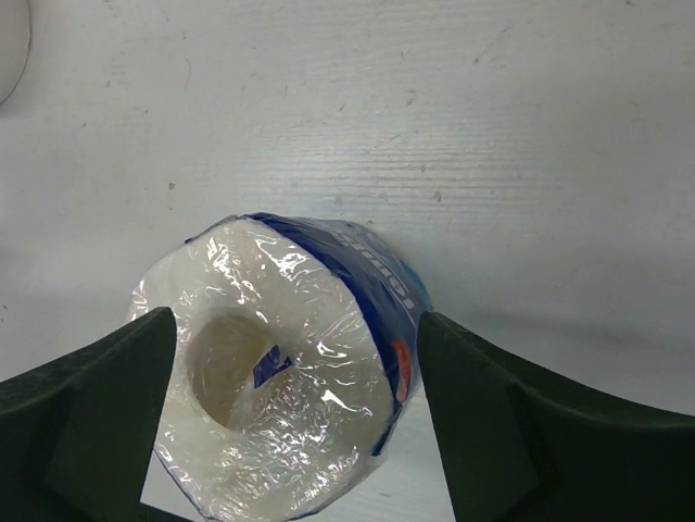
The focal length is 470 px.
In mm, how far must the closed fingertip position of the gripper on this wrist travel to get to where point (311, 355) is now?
13

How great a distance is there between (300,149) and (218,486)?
177 mm

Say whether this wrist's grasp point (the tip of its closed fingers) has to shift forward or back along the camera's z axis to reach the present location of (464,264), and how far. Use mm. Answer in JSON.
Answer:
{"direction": "forward", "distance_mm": 97}

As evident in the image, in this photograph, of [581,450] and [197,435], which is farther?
[197,435]

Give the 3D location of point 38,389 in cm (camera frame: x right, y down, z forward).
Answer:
(-5.4, 2.3, 7.8)

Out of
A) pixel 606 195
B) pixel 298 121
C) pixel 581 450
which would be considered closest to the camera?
pixel 581 450

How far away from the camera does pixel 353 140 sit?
0.257 meters

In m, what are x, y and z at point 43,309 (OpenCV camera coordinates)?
(-0.229, 0.037, 0.335)

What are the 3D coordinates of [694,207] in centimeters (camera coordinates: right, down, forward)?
(14.9, -2.3, 21.6)

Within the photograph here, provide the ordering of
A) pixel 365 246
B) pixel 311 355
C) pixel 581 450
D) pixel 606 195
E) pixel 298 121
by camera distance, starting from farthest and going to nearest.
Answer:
pixel 298 121
pixel 606 195
pixel 365 246
pixel 311 355
pixel 581 450

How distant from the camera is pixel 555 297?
234mm

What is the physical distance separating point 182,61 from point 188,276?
185mm

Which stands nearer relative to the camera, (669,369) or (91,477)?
(91,477)

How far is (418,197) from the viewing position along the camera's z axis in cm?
24.9

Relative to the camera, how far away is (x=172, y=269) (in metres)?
0.164

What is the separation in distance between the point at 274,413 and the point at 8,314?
0.309 meters

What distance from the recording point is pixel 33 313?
33.9 centimetres

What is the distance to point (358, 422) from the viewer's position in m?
0.147

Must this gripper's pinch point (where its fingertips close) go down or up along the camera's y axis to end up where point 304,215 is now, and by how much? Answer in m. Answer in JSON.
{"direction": "up", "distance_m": 0.044}

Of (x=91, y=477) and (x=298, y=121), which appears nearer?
(x=91, y=477)

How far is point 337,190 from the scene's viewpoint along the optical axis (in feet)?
0.858

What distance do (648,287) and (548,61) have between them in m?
0.113

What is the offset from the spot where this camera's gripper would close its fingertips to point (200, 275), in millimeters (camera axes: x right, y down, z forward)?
(-34, -13, 11)

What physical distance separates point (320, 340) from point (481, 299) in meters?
0.122

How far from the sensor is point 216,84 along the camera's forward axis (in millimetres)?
278

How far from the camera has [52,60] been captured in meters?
0.315

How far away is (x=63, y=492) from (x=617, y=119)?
246 mm
